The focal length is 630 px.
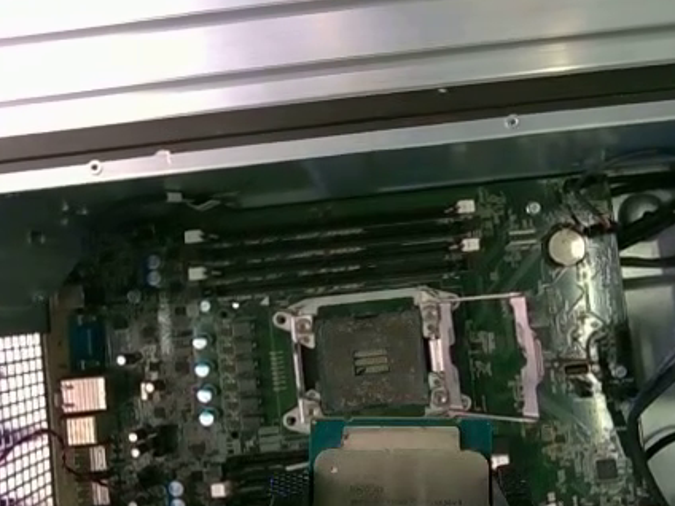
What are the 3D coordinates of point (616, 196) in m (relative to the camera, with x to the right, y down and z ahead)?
(0.163, -0.033, 0.360)

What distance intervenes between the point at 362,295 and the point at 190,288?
96mm

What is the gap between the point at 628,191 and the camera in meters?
0.359

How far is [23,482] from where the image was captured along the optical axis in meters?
0.292

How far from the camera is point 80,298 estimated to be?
33.5cm

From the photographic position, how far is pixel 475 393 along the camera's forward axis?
0.343 meters

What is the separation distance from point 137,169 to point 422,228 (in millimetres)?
178

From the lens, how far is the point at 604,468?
336 mm

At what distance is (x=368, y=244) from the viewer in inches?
13.77

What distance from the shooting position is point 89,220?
1.061 feet

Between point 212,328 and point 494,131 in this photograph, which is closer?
point 494,131

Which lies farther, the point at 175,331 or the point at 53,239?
the point at 175,331

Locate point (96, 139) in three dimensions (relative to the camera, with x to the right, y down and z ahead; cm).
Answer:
(-7.9, -3.7, 21.0)

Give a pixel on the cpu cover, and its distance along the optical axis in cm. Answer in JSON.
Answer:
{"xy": [497, 357], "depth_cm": 34.4}

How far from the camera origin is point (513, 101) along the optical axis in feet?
0.661

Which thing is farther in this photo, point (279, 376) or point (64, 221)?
point (279, 376)

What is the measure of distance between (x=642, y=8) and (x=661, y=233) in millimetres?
135

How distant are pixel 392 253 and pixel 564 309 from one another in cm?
10.0
